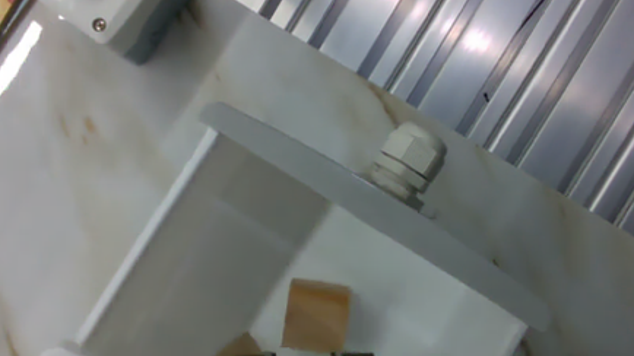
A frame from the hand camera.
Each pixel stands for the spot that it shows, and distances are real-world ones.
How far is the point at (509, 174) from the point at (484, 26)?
About 10.3 cm.

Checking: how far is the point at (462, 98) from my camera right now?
About 45.5 cm.

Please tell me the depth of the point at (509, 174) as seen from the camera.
About 45.1 cm.

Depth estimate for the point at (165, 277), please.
About 34.2 cm.

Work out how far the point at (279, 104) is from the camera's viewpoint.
About 45.2 cm.

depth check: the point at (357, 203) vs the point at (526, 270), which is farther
The point at (526, 270).

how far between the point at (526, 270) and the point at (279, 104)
About 20.3 cm.

